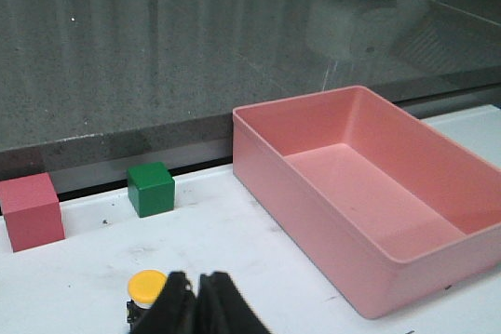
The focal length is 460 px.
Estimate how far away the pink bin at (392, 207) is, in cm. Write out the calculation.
Actual size ~ 31.9 cm
Edges: (298, 97), (462, 277)
Size in pixels = sqrt((462 - 298)**2 + (277 - 97)**2) = 244 px
Depth = focal length * actual size / size in pixels = 460 * 31.9 / 244 = 60.1 cm
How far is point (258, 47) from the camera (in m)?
0.841
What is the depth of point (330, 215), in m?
0.486
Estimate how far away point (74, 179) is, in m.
0.598
